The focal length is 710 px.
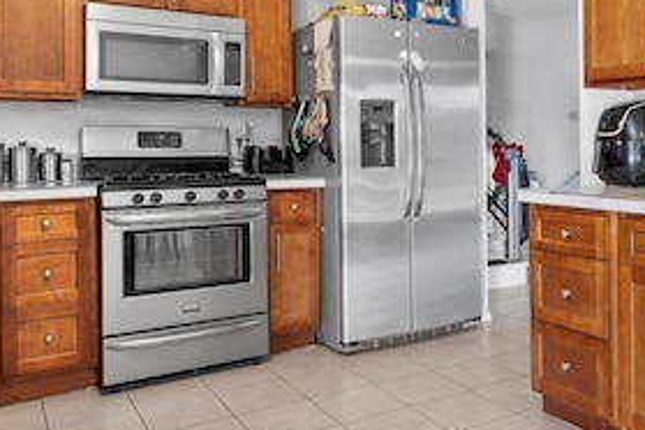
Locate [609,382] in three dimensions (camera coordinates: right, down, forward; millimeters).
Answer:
(1080, 631, 2582)

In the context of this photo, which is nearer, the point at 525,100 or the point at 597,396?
the point at 597,396

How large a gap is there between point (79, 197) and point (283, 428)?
1.48 meters

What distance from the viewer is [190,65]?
13.4ft

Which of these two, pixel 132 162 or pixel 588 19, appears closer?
pixel 588 19

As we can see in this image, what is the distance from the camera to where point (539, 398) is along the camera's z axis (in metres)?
3.15

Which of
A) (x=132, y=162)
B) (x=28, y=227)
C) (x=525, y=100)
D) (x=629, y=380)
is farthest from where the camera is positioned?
(x=525, y=100)

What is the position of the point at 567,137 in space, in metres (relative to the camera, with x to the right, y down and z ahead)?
(2.39, -0.75, 6.57)

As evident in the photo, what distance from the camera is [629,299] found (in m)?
2.45

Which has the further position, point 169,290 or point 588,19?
point 169,290

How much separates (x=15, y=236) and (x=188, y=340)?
925 mm

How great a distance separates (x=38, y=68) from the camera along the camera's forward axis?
3.90 m

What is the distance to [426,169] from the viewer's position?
4072 mm

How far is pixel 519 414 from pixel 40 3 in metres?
3.10

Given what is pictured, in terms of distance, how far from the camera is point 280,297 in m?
4.11

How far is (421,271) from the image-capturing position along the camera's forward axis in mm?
4148

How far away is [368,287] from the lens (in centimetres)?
402

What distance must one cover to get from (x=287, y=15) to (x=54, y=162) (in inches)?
60.4

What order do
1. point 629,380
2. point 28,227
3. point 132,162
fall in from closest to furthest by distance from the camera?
point 629,380 → point 28,227 → point 132,162

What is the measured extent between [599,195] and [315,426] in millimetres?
1495

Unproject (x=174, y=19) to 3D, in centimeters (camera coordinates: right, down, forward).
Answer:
(-79, -109, 403)

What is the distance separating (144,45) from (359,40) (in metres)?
1.16

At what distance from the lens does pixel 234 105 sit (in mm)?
4535
